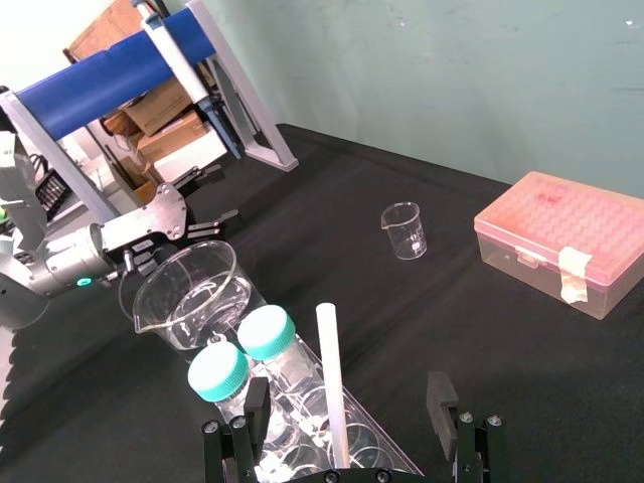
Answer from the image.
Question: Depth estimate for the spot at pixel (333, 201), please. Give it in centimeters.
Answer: about 55.7 cm

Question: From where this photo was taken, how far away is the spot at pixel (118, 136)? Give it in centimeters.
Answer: about 230.2 cm

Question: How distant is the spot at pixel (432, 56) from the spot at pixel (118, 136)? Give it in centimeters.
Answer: about 210.5 cm

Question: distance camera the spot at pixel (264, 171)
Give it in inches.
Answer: about 28.0 in

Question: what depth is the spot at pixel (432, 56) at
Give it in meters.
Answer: about 0.778 m

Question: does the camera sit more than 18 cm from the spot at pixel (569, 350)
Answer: yes

